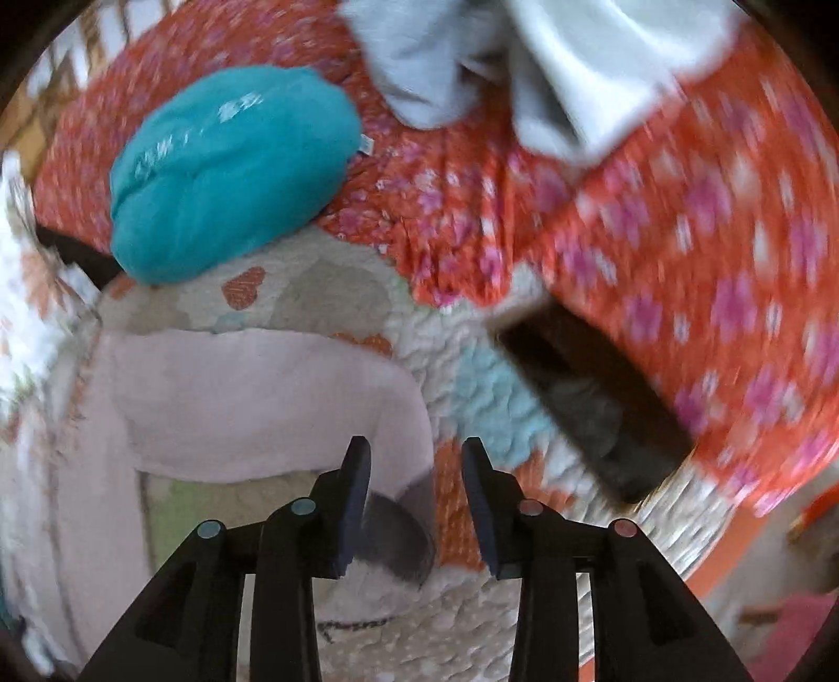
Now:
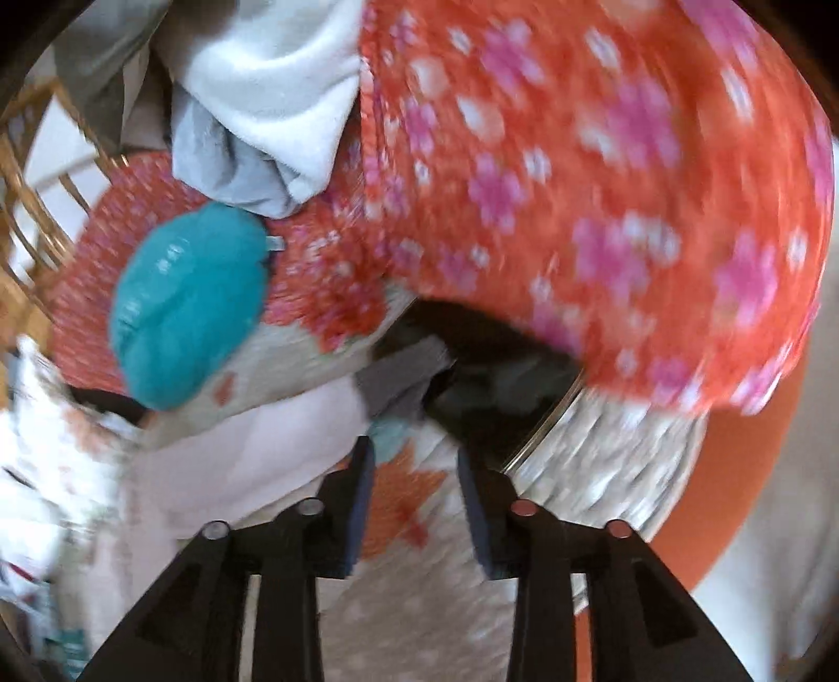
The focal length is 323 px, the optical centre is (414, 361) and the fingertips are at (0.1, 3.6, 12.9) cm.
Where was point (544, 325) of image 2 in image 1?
[685, 404]
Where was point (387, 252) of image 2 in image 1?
[567, 247]
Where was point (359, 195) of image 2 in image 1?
[559, 175]
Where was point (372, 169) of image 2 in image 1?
[621, 179]
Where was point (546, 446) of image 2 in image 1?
[657, 497]
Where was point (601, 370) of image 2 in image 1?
[706, 454]
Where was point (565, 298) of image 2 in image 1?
[721, 399]
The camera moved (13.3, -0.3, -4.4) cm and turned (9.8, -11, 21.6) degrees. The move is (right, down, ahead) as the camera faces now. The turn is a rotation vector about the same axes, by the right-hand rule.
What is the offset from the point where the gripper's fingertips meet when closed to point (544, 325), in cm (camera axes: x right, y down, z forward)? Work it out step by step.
Same point in image 1: (685, 404)
Lens distortion: too large to triangulate
Depth by eye ≈ 15.8 cm
Right of the camera ≈ 6.8 cm
Down from the camera ≈ -1.9 cm
From the fingertips = (right, down, depth) - fingertips = (6.8, -1.9, 15.8) - (0.1, 3.6, 12.9) = (6.7, -5.5, 2.9) cm
Between the fingers? no
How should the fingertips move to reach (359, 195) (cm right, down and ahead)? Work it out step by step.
Same point in image 1: (559, 175)
Lens distortion: too large to triangulate
Depth by eye ≈ 23.6 cm
Right of the camera ≈ -4.4 cm
Down from the camera ≈ -13.5 cm
From the fingertips = (right, down, depth) - fingertips = (-4.4, -13.5, 23.6) - (0.1, 3.6, 12.9) = (-4.5, -17.1, 10.7) cm
Between the fingers? no
